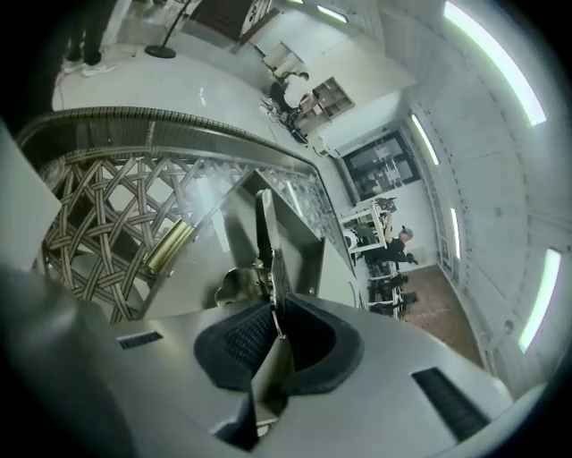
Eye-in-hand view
The camera is separated from the spot at pixel (380,137) by 3.59 metres.
In the real scene, the spot at pixel (344,122) and the spot at pixel (380,137) are separated by 2.51 metres, point to point.
The spot at pixel (367,163) sits 4.10 metres from the camera.
The estimated depth of the spot at pixel (403,190) from the camera is 3.59 metres.
